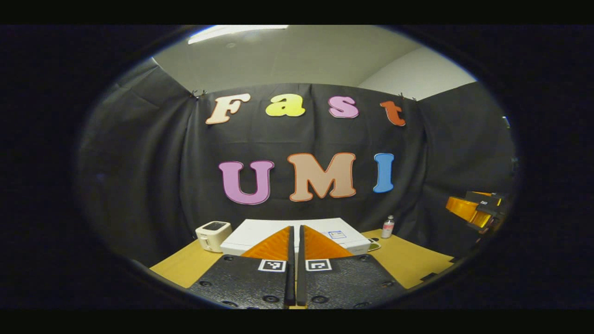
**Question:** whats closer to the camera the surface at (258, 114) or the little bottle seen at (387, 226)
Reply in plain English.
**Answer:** Weighing the surface at (258, 114) against the little bottle seen at (387, 226) for camera distance, the nearer is the little bottle seen at (387, 226).

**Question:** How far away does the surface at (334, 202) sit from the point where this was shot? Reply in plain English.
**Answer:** The distance between the camera and the surface at (334, 202) comes out to 69.6cm.

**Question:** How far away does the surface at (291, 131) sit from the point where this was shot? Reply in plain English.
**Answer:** By my estimate, the surface at (291, 131) is 70.0cm from the camera.

